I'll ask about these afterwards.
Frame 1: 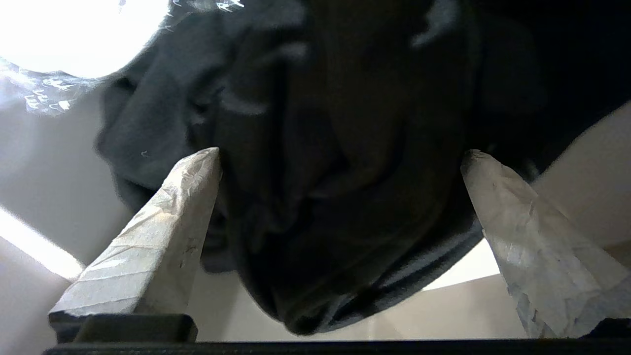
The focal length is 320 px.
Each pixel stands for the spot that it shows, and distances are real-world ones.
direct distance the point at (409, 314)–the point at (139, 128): 0.31 m
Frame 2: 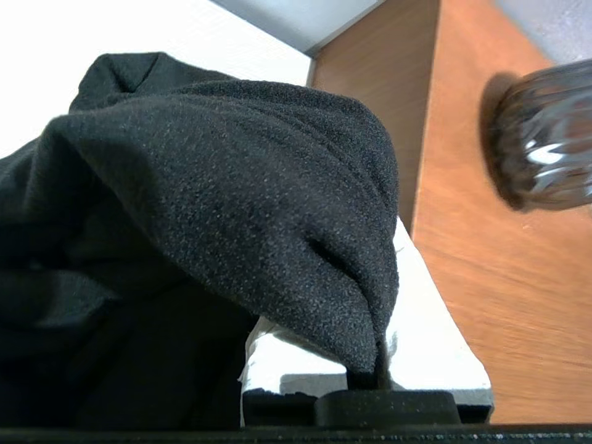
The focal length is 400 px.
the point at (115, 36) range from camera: 0.29 m
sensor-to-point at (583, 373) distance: 0.32 m
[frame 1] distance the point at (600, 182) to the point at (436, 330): 0.19 m
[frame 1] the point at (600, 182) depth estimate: 0.22 m
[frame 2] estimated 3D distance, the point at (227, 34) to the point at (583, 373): 0.41 m
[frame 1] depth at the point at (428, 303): 0.33 m
